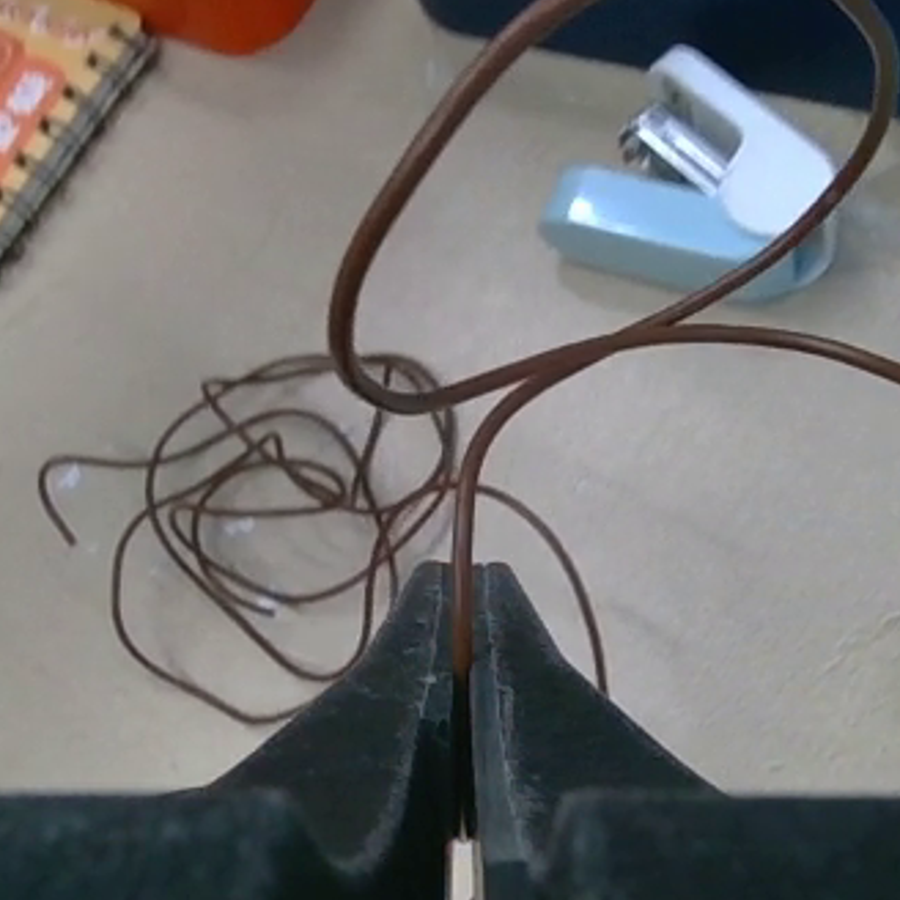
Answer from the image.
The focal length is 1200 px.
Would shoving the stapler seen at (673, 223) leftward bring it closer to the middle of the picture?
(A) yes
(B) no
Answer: A
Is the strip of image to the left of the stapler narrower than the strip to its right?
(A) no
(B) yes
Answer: A
